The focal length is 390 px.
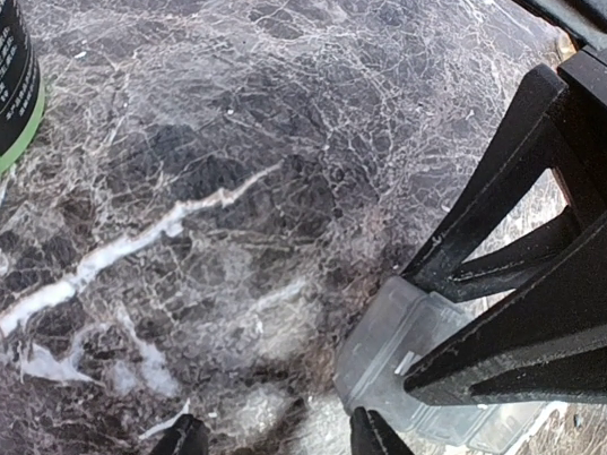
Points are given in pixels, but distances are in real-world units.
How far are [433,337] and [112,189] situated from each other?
9.7 centimetres

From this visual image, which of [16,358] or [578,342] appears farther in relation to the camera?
[16,358]

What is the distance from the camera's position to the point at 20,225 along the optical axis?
0.272 feet

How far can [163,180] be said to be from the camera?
101 millimetres

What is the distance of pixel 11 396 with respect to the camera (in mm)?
75

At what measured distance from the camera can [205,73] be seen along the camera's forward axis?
111 millimetres

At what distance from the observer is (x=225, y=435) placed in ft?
0.319

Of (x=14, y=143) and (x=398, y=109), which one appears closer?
(x=14, y=143)

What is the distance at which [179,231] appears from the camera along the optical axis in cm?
10.1

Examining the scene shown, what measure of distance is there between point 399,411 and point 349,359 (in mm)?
21

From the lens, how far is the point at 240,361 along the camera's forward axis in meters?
0.102

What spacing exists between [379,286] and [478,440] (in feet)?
0.217

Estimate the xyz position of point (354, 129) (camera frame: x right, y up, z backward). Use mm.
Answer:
(18, 34, -130)

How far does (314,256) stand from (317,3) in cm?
9.7

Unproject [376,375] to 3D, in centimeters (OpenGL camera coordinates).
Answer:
(2.0, -3.9, -9.7)

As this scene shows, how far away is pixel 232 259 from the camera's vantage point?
0.348ft

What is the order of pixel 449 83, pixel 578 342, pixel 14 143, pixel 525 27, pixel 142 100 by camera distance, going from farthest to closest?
1. pixel 525 27
2. pixel 449 83
3. pixel 142 100
4. pixel 14 143
5. pixel 578 342

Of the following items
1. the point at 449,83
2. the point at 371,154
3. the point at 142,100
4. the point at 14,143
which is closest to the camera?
the point at 14,143

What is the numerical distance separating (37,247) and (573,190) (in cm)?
14.4

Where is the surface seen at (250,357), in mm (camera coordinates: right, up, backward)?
(-15, -36, -104)

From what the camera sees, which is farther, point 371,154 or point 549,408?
point 549,408

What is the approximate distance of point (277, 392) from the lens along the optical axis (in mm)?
106

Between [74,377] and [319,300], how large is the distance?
73 mm
